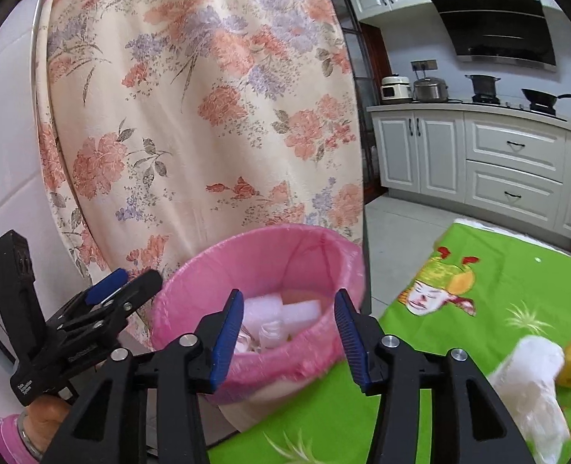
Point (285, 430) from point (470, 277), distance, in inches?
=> 11.4 inches.
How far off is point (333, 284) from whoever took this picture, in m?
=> 0.320 metres.
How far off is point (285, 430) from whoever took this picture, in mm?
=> 161 millimetres.
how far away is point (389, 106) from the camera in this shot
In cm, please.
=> 147.0 centimetres.
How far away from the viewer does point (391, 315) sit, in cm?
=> 24.5 centimetres.
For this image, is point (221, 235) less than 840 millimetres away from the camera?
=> Yes.
